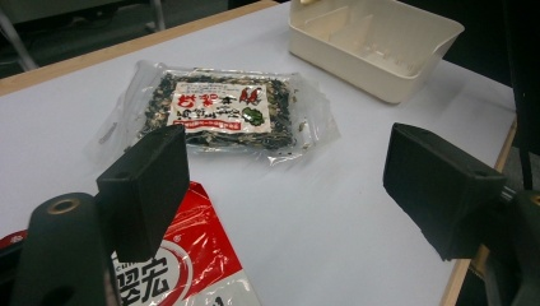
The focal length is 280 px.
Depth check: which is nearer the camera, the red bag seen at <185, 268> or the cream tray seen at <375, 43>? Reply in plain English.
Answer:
Going with the red bag.
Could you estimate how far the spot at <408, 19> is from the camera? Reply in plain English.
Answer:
The depth is 440 mm.
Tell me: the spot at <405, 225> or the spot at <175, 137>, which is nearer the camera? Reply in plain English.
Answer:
The spot at <175, 137>.
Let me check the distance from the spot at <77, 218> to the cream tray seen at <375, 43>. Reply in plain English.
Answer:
Just about 533 mm.
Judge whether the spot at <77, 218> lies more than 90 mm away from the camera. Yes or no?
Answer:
no
